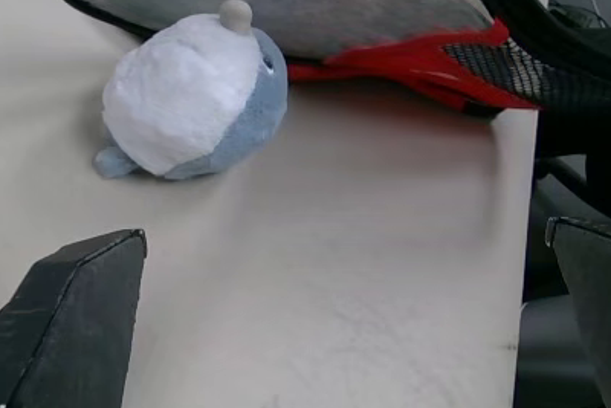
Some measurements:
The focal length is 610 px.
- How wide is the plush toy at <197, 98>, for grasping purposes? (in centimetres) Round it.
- ~6 cm
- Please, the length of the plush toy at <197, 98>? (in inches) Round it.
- ~3 in
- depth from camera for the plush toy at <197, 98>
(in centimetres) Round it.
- ~22 cm
